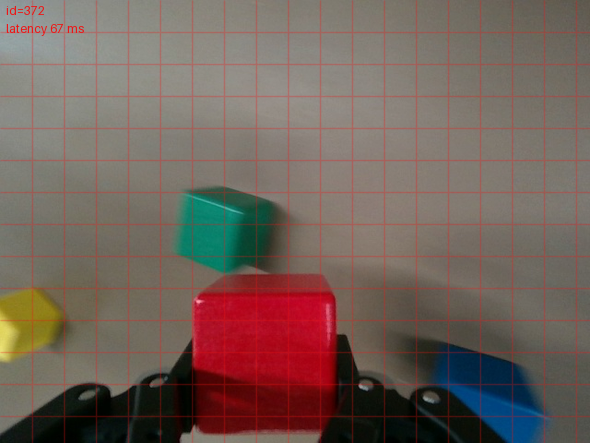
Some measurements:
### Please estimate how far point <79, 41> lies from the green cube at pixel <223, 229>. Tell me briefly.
Looks like 24.2 cm.

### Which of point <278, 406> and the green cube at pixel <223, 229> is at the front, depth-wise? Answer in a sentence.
Point <278, 406> is closer to the camera.

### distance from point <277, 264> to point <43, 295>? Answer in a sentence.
The distance is about 29.0 cm.

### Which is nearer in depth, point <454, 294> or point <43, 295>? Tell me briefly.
Point <454, 294>, it seems.

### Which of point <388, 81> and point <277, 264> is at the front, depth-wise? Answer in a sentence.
It's point <388, 81>.

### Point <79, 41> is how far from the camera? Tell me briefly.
About 32.1 cm.

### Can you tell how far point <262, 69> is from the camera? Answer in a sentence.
The camera is 26.0 cm from point <262, 69>.

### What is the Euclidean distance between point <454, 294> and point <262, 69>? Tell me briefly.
20.6 cm

